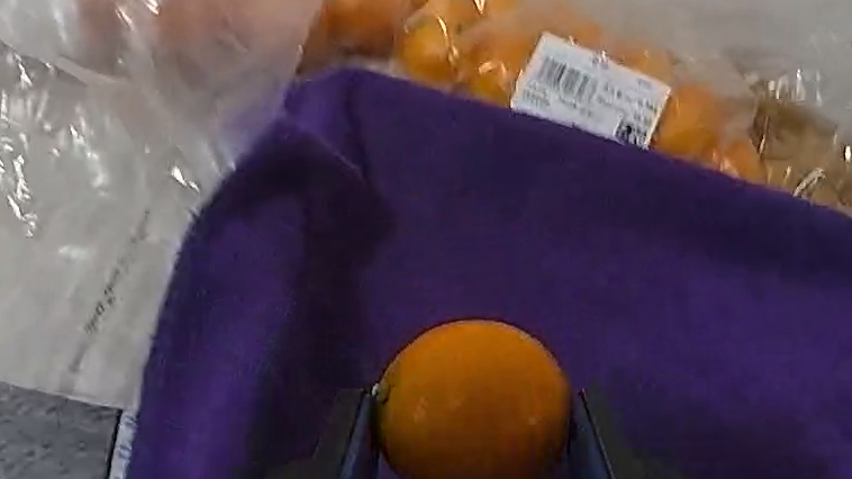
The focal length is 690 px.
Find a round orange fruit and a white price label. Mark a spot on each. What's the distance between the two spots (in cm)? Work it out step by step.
Round orange fruit: pixel (472, 407), depth ≈ 10.7 cm
White price label: pixel (579, 88), depth ≈ 27.1 cm
Offset across the image ≈ 9.5 cm
Depth offset = 27.1 − 10.7 = 16.4 cm
Distance = √(offset across the image² + depth offset²) = √(9.5² + 16.4²) = 19.0 cm
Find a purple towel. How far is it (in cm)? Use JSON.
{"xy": [797, 357], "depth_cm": 22.9}
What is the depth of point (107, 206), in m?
0.177
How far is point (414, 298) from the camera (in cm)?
19.2
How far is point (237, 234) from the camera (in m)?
0.140
